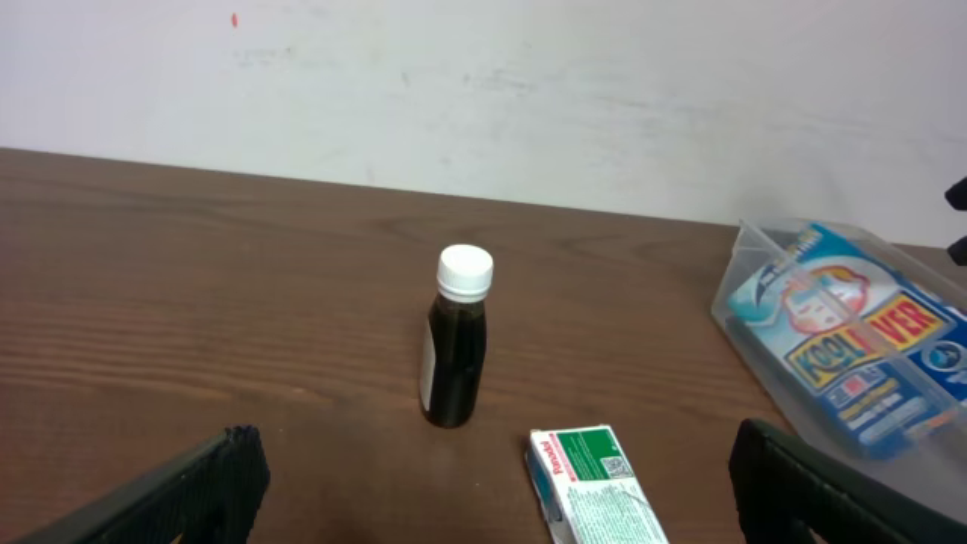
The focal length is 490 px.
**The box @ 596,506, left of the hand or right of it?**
Right!

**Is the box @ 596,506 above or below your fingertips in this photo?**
In the photo, the box @ 596,506 is below the fingertips.

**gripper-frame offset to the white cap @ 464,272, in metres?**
Shift 0.011 m to the left, 0.042 m down and 0.162 m forward.

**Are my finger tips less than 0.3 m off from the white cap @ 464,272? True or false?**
True.

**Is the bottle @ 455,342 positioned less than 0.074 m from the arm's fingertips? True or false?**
False.

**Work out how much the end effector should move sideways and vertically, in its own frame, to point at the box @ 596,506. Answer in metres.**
In the gripper frame, pointing the fingers straight at the box @ 596,506 calls for a shift of 0.055 m to the right and 0.138 m down.

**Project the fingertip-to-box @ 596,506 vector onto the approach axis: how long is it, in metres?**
Something like 0.096 m.

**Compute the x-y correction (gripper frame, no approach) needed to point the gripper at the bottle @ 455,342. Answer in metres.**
In the gripper's frame, pointing the fingers straight at the bottle @ 455,342 calls for a shift of 0.016 m to the left and 0.084 m down.

